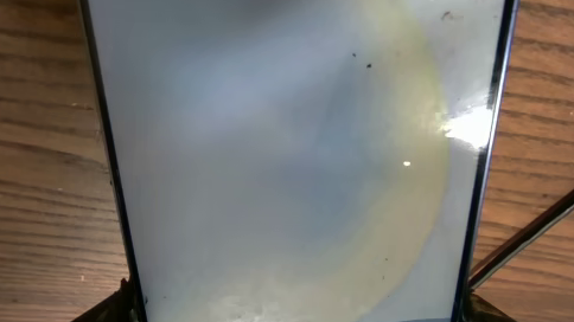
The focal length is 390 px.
From the camera's viewpoint, is the point at <354, 180> closer in than the point at <85, 65>? -> Yes
Measure the point at <473, 285> to the point at <51, 25>, straight line. Measure in centimetres. -> 19.1 centimetres
Please identify which of the point at <473, 285> and the point at <174, 216> is nearest the camera. -> The point at <174, 216>
does the point at <51, 25> exceed 20 centimetres in distance from the camera -> No
